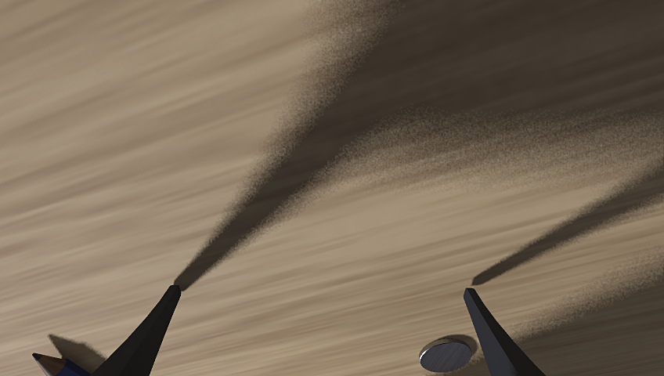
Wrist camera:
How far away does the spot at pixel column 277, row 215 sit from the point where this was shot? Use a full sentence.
The estimated depth of the spot at pixel column 277, row 215 from the camera is 9.6 cm.
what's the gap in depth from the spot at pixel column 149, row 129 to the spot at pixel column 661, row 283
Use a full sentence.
The spot at pixel column 661, row 283 is farther from the camera than the spot at pixel column 149, row 129 by 3.5 cm.
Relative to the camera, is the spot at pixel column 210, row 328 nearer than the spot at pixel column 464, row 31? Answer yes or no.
No
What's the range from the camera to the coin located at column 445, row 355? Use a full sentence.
The distance from the camera to the coin located at column 445, row 355 is 13.2 cm.
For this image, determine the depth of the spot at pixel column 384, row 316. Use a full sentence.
From where the picture was taken, the spot at pixel column 384, row 316 is about 12.1 cm away.
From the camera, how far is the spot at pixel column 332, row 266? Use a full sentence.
The depth of the spot at pixel column 332, row 266 is 10.7 cm.
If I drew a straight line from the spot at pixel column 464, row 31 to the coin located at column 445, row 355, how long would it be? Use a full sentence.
The actual distance between the spot at pixel column 464, row 31 and the coin located at column 445, row 355 is close to 11.7 cm.
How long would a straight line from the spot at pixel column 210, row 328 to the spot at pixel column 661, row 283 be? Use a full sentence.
Taking depth into account, the spot at pixel column 210, row 328 and the spot at pixel column 661, row 283 are 15.9 cm apart.
